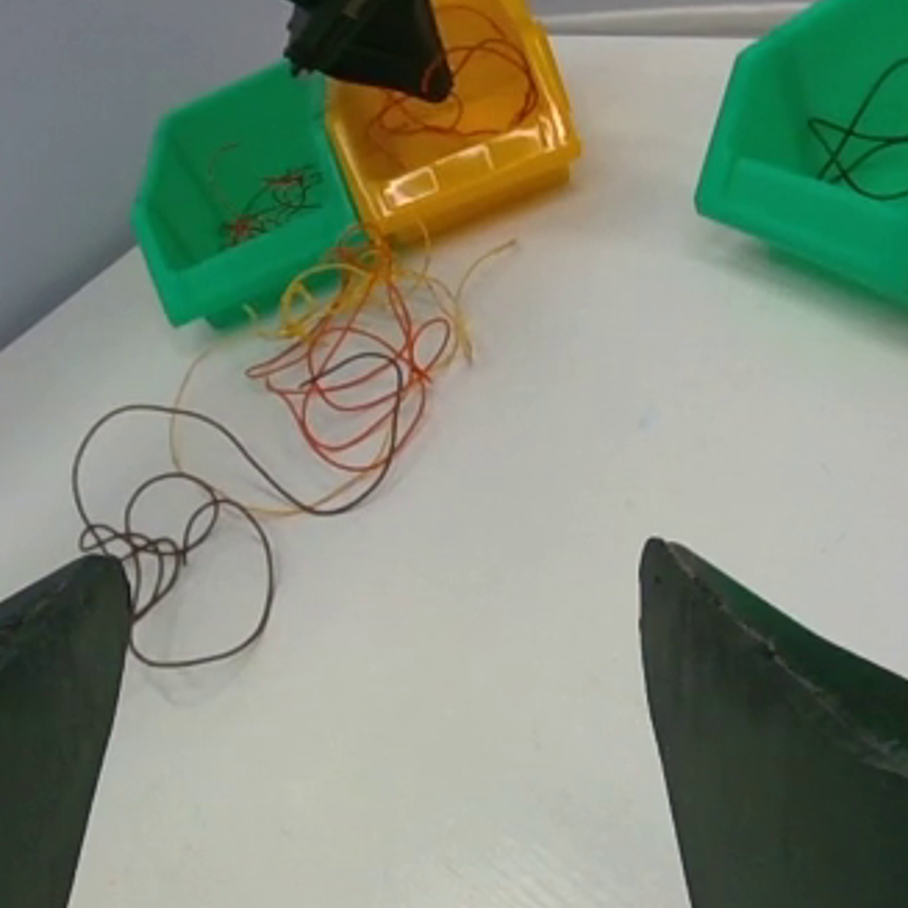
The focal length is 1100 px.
**Which way do you shift the gripper sideways to narrow the gap between it and the small green bin located at <853, 106>?**
right

**Is the yellow bin located at <442, 190> positioned to the right of the end effector?**
yep

**Does pushing the gripper 200 mm ahead make its fingertips undershoot the yellow bin located at <442, 190>?**
yep

**Would the fingertips move past the small green bin located at <853, 106> with the gripper advancing 200 mm?**
nope

